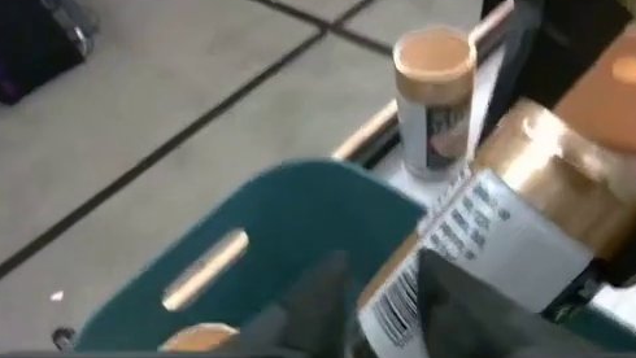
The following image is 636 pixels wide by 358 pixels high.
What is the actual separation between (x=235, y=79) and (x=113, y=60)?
2.727 feet

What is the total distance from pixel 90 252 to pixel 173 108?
74.9 centimetres

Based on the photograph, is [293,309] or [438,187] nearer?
[293,309]

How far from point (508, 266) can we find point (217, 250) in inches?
6.80

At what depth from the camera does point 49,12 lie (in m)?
2.33

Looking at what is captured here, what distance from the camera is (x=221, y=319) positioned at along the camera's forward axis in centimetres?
26.8

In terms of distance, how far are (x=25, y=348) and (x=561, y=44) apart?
64.82 inches

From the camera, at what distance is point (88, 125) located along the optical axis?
6.687 feet

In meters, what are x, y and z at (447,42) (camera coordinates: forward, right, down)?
(0.309, 0.096, -0.101)

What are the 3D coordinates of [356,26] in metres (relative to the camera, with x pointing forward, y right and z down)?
(2.127, 0.195, -0.761)

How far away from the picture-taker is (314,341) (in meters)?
0.06

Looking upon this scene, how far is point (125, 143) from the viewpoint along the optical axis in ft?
6.18

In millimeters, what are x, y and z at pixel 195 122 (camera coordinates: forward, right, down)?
(1868, -526, -242)

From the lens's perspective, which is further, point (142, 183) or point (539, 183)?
point (142, 183)

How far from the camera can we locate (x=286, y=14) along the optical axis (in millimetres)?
2326

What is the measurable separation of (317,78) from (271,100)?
225mm

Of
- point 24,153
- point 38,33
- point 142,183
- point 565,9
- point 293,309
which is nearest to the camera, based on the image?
point 293,309

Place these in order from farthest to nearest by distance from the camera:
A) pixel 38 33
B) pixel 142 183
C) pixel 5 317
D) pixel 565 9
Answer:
pixel 38 33
pixel 142 183
pixel 5 317
pixel 565 9

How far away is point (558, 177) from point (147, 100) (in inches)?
85.25

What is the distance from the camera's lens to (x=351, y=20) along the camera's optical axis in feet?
7.13

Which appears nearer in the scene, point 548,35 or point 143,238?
point 548,35

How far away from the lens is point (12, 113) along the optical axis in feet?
7.41

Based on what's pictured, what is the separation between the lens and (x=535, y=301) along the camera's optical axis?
0.374 feet
